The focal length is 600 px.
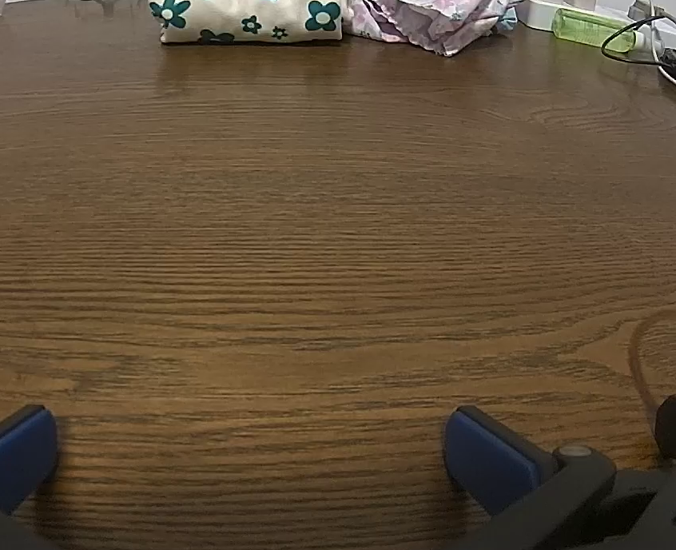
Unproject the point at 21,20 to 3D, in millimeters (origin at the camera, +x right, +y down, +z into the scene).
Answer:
(-306, -257, 492)

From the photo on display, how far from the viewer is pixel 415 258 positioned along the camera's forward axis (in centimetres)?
23.0

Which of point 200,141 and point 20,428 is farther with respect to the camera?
point 200,141

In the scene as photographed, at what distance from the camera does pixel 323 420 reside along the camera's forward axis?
0.166 metres

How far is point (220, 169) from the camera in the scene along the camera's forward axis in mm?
272

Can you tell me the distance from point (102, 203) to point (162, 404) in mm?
116

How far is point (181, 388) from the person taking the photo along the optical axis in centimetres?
16.9

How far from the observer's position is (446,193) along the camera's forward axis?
27.4 cm

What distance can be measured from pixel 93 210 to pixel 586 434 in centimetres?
20.8

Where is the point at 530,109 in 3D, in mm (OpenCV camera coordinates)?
(132, -109, 376)

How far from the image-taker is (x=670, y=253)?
0.256 metres

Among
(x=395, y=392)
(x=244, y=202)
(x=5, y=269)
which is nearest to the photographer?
(x=395, y=392)

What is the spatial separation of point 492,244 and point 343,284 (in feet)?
0.237

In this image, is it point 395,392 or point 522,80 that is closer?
point 395,392

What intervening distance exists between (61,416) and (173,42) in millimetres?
350

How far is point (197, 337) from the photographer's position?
0.610ft

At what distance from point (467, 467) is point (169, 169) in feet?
0.642

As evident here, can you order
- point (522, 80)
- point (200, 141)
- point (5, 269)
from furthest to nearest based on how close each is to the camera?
1. point (522, 80)
2. point (200, 141)
3. point (5, 269)

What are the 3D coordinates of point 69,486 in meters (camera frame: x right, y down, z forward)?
(-0.069, 0.056, 0.137)

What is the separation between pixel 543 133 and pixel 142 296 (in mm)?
262

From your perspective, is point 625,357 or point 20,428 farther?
point 625,357

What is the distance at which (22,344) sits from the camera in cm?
17.3

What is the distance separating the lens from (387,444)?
16.2 centimetres
